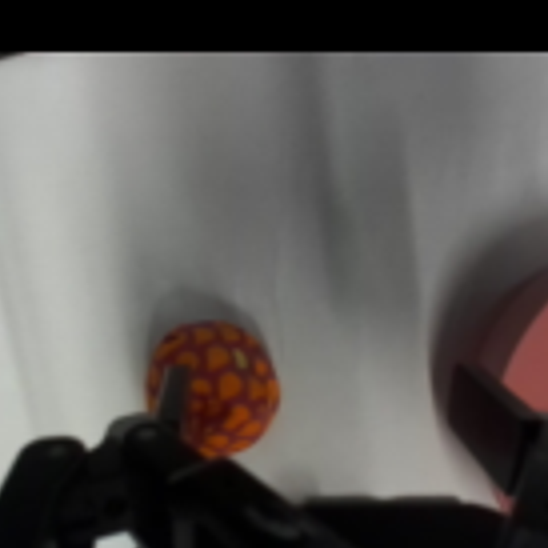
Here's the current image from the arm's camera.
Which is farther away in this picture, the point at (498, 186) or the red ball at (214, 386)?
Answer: the point at (498, 186)
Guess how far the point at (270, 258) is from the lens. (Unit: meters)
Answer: 0.257 meters
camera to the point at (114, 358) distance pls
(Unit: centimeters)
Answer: 25.6 centimeters
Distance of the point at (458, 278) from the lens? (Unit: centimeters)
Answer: 26.5 centimeters
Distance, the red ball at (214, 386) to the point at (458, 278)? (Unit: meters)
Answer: 0.143 meters
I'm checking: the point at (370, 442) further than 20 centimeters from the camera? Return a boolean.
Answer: true
